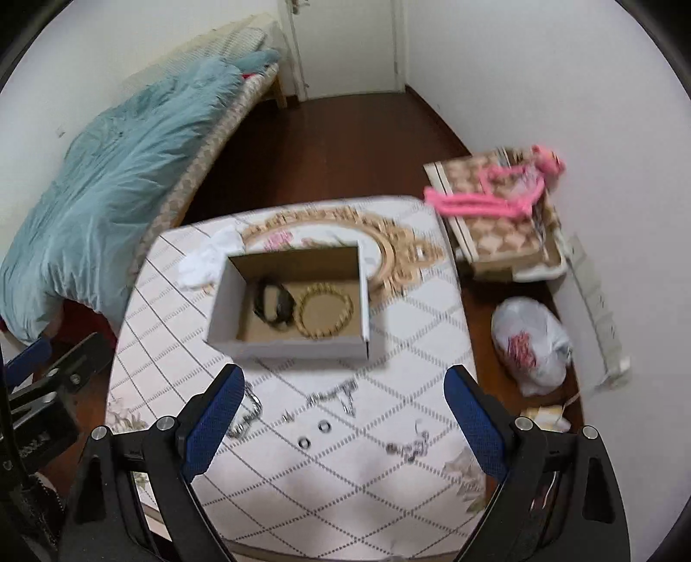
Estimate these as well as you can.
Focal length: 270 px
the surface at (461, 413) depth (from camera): 9.1 cm.
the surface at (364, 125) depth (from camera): 146.5 cm.
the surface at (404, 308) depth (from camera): 33.6 cm.
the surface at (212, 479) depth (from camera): 24.3 cm.
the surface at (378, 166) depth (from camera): 120.4 cm.
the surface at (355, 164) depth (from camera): 123.0 cm.
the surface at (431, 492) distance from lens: 22.1 cm.
